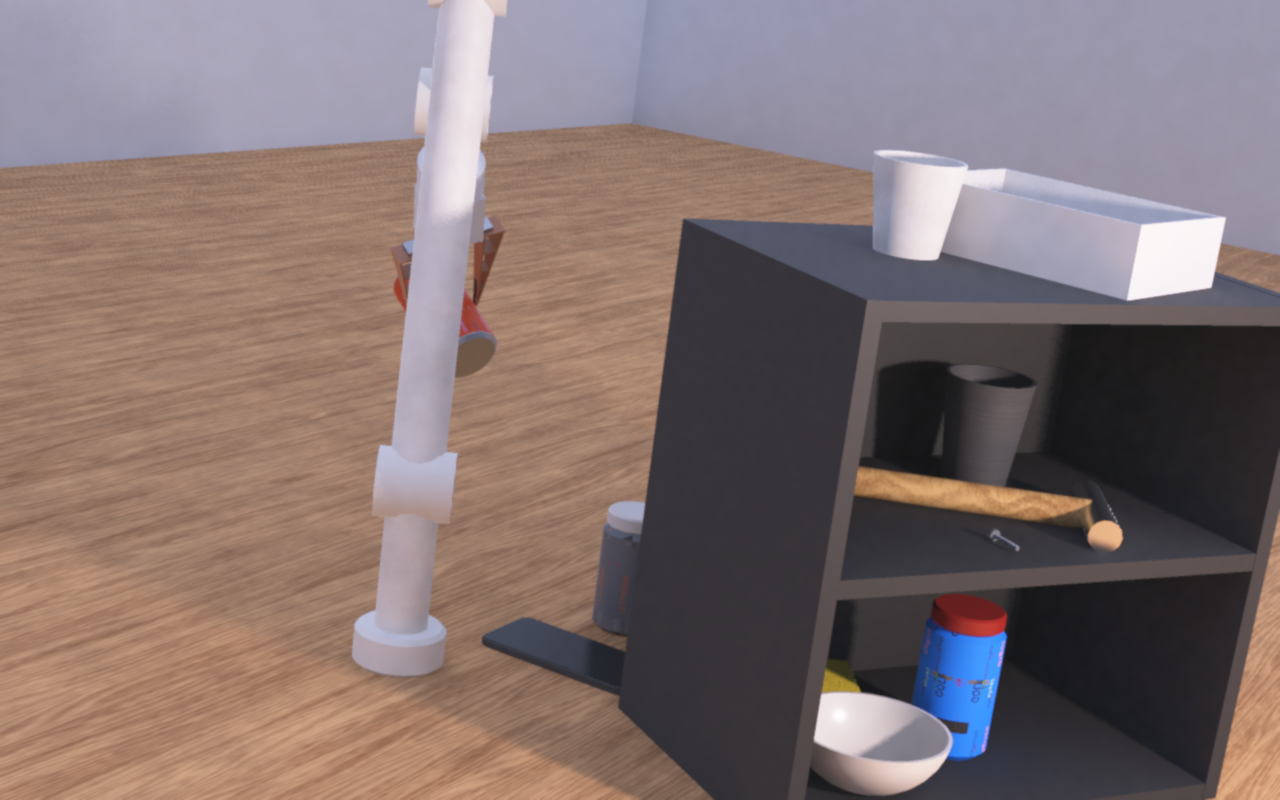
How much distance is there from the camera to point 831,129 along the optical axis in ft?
17.46

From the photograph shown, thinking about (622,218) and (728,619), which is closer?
(728,619)

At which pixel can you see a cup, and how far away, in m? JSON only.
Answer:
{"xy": [913, 202], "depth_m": 1.502}

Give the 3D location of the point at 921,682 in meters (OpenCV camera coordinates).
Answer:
(0.235, 0.236, 1.622)

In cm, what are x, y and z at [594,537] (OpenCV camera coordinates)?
(-4.9, 14.9, 209.8)

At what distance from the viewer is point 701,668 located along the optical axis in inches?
60.90

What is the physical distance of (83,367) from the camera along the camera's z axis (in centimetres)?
248.3

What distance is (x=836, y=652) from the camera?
5.806 ft

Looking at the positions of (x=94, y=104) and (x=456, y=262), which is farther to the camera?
(x=94, y=104)

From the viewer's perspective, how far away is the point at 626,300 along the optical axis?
3287 millimetres

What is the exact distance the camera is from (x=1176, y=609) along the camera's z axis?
1.67 meters

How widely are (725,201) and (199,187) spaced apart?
124.9 centimetres

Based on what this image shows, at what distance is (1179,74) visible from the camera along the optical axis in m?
4.80

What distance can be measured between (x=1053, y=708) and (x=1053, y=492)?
0.696 ft

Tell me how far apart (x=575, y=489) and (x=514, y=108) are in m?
3.02

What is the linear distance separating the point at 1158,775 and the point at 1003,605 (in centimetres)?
25.3

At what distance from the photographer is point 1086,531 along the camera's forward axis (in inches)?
60.86

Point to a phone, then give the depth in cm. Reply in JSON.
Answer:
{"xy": [560, 652], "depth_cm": 175.8}

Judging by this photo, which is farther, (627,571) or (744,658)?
(627,571)
